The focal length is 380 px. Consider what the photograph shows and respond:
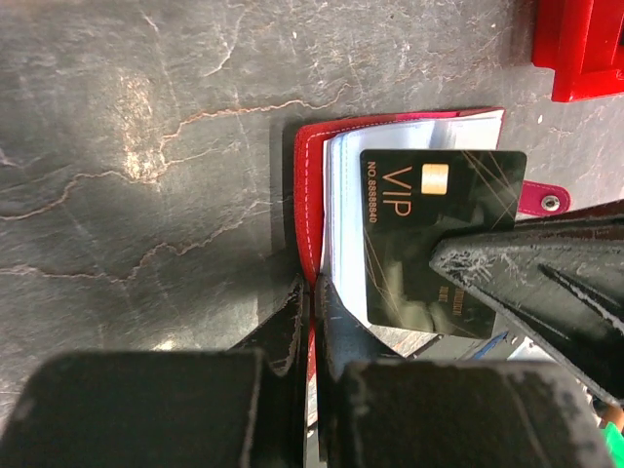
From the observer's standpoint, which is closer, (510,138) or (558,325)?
(558,325)

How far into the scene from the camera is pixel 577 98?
205mm

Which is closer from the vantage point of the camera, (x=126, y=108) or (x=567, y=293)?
(x=126, y=108)

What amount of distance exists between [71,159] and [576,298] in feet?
0.52

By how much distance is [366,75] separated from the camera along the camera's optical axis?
0.466 ft

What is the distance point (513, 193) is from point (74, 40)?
13.1 cm

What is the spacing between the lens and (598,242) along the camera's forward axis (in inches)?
4.66

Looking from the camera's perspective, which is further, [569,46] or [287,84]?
[569,46]

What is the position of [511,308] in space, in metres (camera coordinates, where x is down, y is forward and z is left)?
(0.027, 0.141, -0.072)

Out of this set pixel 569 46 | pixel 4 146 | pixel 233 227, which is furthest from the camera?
pixel 569 46

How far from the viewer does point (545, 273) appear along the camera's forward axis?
0.13 m

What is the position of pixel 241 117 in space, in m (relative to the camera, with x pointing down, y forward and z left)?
(-0.035, 0.113, 0.023)

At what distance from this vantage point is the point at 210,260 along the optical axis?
123 mm

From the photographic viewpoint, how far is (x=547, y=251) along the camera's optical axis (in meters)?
0.13

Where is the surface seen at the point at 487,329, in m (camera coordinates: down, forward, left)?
(0.039, 0.159, -0.071)

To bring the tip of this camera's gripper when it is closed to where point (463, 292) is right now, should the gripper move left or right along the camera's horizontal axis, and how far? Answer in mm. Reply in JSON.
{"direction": "right", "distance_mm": 61}

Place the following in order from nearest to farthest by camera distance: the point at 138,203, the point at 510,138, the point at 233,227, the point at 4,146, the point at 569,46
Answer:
the point at 4,146
the point at 138,203
the point at 233,227
the point at 569,46
the point at 510,138

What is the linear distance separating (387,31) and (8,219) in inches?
5.22

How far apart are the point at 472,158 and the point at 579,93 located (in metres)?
0.13

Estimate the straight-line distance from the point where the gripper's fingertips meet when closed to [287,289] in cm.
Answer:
1.1

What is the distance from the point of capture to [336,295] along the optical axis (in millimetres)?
121

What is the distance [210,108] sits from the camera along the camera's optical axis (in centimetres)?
10.6

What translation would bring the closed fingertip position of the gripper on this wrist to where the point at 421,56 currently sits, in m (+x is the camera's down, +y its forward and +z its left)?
(-0.095, 0.011, -0.046)

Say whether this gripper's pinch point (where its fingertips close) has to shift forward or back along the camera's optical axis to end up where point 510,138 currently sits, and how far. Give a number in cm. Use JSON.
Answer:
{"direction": "forward", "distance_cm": 10.0}

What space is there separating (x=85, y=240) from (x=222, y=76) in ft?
0.18

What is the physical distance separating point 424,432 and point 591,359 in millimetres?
143

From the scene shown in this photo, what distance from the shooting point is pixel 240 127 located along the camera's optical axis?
0.374 ft
